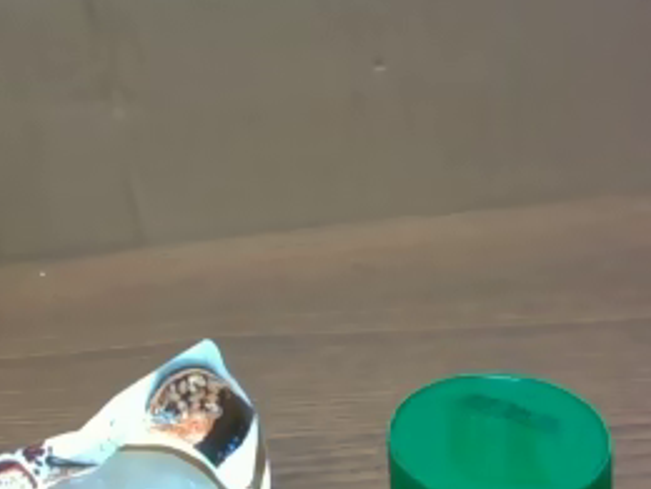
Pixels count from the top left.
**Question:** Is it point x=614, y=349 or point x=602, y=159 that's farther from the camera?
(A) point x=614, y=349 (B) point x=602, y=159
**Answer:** B

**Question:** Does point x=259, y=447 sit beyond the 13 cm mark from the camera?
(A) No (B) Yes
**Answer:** B

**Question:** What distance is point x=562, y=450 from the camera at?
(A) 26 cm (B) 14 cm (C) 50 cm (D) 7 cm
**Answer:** A

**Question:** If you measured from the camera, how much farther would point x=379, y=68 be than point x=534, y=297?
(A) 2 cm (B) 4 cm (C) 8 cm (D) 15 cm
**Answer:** C

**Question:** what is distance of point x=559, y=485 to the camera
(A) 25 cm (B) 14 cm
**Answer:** A

